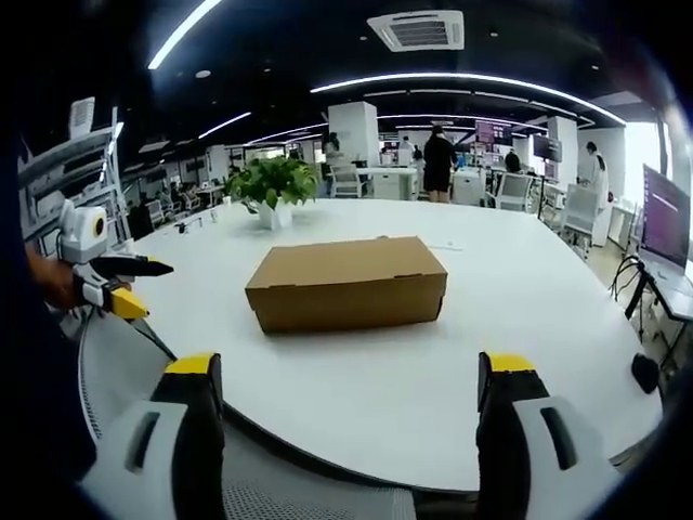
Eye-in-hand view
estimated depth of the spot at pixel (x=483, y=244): 60 cm
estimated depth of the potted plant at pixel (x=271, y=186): 79 cm
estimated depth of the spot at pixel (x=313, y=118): 540 cm
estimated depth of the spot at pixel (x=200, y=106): 349 cm
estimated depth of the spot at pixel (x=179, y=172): 525 cm
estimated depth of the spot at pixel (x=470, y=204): 284 cm
